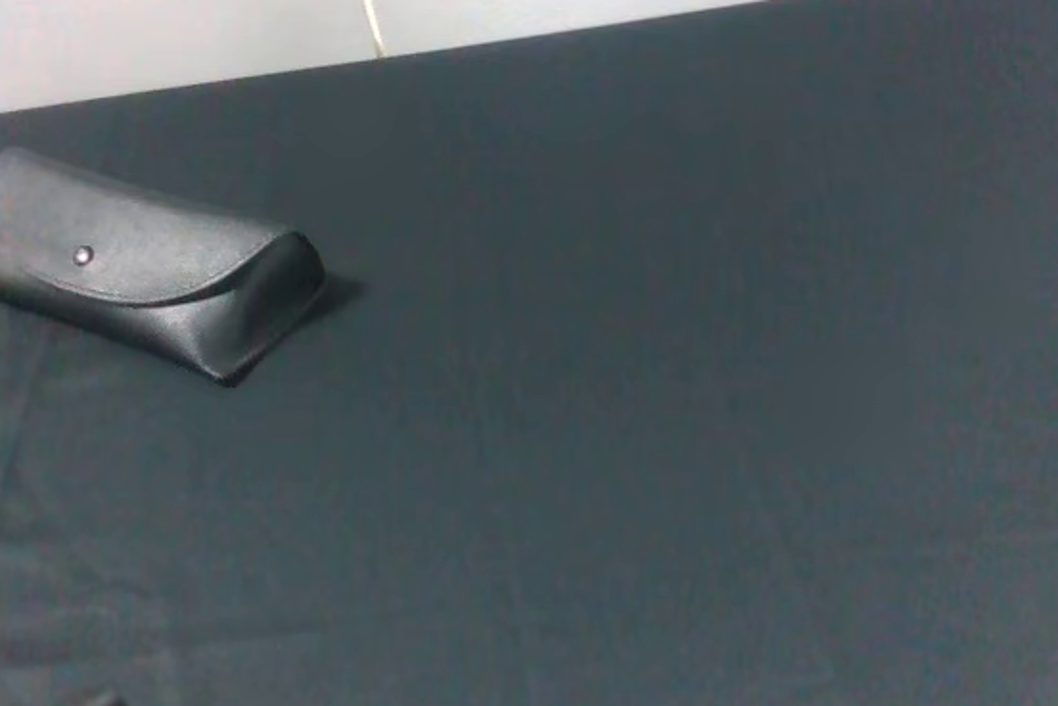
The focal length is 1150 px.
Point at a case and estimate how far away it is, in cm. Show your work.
Position in the image: (142, 265)
Edge pixels: (125, 338), (166, 199)
Span in pixels = √((166 − 125)² + (338 − 199)²) = 145 px
True span ≈ 6.2 cm
Depth = focal length × true span / span in pixels = 1150 × 6.2 / 145 = 49.2 cm
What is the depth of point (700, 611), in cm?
39.3
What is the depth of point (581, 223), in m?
0.534
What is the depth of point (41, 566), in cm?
43.8
